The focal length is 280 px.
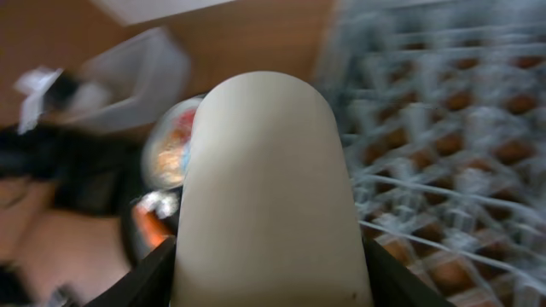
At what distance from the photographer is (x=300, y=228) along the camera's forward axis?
7.2 cm

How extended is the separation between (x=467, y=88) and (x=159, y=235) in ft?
1.581

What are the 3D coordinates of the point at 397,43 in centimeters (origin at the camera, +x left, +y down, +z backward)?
(-17.0, -14.8, -37.0)

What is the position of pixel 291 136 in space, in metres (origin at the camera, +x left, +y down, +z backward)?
(-0.007, -0.005, -0.088)

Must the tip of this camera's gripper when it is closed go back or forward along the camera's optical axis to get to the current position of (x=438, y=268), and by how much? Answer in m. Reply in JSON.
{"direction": "forward", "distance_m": 0.179}

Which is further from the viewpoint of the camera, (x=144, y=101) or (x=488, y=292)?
(x=144, y=101)

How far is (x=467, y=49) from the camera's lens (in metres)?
0.328

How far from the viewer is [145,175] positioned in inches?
22.58

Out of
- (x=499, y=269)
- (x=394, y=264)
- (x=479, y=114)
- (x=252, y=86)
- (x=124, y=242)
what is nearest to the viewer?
(x=394, y=264)

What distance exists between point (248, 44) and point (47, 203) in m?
0.706

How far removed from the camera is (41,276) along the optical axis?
63.9 centimetres

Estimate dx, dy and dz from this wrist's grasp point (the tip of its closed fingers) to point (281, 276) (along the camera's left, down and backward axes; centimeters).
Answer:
(-0.3, -0.6, 2.9)

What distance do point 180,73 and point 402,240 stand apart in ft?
1.847

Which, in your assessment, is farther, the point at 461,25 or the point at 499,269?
the point at 461,25

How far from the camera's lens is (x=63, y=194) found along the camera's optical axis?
0.732 metres

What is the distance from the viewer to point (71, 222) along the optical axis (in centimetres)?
66.3

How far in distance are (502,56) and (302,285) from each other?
0.376 m

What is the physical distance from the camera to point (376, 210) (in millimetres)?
313

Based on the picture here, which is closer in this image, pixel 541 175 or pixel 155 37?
pixel 541 175

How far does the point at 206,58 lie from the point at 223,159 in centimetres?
60.2

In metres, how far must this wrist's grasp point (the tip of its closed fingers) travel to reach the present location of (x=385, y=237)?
0.244

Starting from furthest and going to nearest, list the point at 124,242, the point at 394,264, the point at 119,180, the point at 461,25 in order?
the point at 119,180, the point at 124,242, the point at 461,25, the point at 394,264

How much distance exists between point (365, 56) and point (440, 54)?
92 mm

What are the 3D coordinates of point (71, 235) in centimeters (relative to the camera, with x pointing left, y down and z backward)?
(46.6, 19.3, -64.0)

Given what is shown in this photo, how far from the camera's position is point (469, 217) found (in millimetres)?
268

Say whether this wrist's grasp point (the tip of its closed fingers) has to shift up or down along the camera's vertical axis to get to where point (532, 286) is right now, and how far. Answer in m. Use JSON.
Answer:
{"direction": "down", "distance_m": 0.076}

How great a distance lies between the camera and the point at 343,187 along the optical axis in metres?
0.091
